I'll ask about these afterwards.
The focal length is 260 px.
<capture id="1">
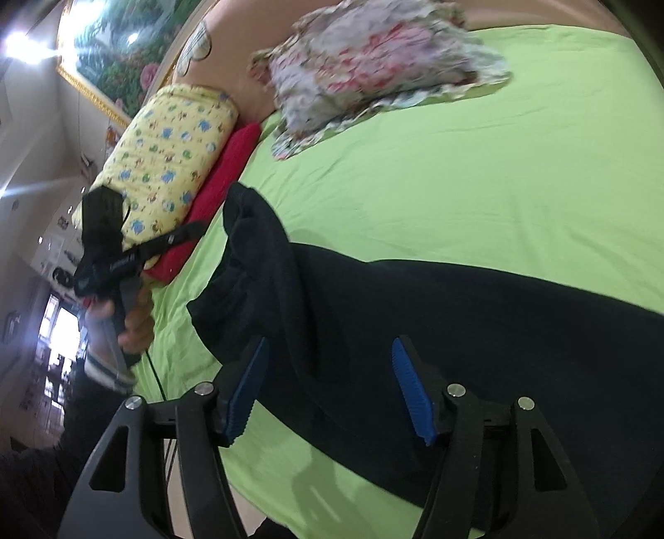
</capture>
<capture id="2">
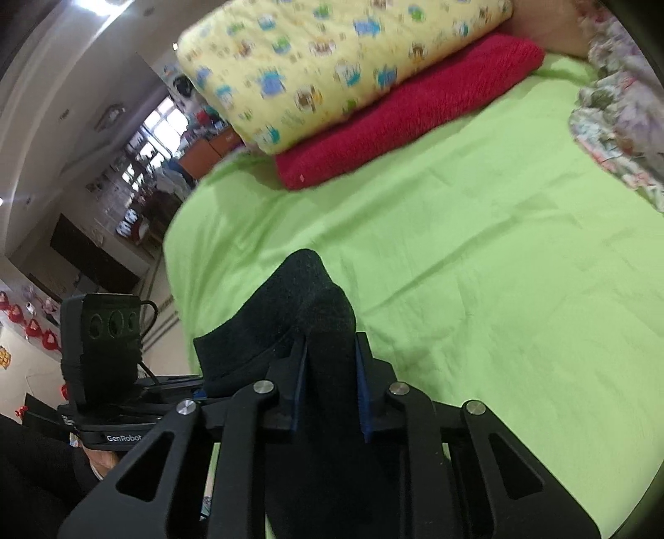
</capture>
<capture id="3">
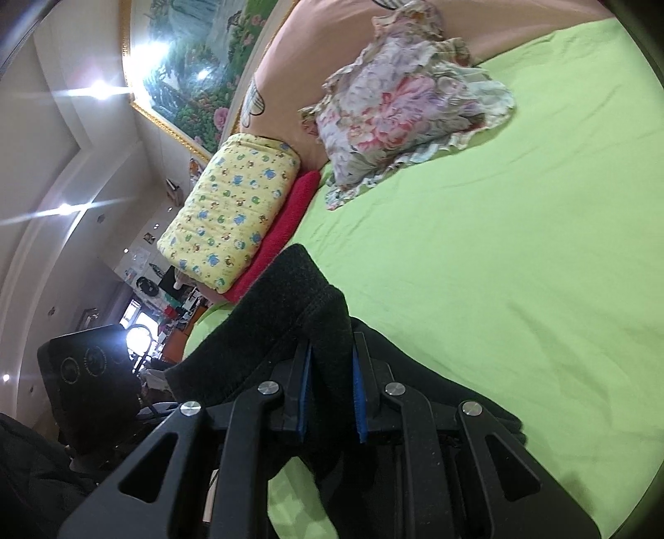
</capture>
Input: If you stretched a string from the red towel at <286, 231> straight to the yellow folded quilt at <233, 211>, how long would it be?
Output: 0.171 meters
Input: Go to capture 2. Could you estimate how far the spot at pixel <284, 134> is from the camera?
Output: 0.256 meters
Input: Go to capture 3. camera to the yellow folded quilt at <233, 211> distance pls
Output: 0.674 meters
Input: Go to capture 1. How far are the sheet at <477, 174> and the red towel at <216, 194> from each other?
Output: 0.512 meters
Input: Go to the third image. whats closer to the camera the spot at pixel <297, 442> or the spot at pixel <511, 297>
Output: the spot at pixel <297, 442>
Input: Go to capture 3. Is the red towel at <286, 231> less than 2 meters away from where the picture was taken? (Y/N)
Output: Y
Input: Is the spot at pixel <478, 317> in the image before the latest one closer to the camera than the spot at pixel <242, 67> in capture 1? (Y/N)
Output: Y
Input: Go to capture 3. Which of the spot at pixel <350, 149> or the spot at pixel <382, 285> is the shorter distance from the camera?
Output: the spot at pixel <382, 285>
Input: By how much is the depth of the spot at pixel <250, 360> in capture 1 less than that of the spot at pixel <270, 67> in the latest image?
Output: 0.357 meters
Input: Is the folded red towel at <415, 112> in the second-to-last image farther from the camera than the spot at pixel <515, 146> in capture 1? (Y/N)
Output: Y
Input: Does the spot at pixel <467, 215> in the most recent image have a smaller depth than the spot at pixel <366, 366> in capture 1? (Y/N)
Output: N
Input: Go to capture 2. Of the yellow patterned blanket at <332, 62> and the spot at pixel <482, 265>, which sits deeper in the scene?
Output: the yellow patterned blanket at <332, 62>
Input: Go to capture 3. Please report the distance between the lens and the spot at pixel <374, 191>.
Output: 0.420 meters
